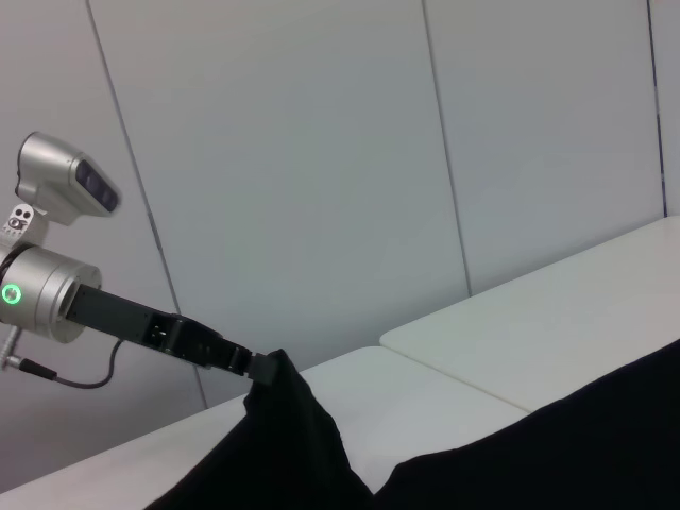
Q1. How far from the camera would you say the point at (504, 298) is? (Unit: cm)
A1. roughly 86.2 cm

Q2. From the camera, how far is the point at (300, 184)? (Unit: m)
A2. roughly 0.801 m

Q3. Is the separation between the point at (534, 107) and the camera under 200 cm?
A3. yes

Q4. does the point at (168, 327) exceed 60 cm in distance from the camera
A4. no

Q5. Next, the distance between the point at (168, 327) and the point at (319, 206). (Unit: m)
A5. roughly 0.392 m

